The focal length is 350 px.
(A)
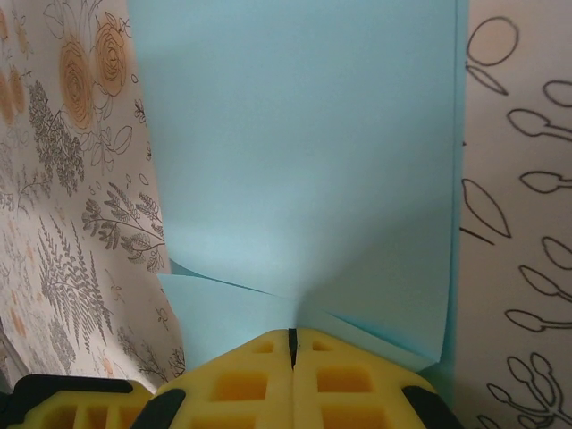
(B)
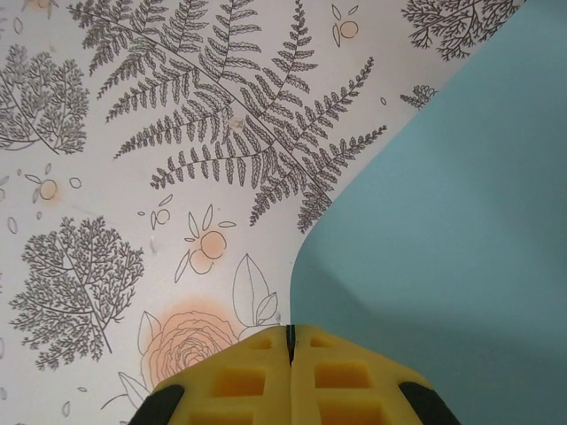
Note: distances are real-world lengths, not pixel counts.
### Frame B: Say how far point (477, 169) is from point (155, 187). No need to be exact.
5 inches

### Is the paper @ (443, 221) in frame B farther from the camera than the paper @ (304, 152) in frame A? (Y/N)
Y

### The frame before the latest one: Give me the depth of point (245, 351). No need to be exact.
3 inches

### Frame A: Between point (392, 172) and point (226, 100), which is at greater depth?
point (226, 100)

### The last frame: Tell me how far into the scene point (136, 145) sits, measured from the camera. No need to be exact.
6 inches

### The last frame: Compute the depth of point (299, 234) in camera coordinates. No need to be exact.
5 inches

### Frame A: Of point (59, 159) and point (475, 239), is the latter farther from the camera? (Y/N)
N

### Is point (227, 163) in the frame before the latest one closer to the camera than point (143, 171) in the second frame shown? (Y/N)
Y

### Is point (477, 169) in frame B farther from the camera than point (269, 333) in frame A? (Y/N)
Y

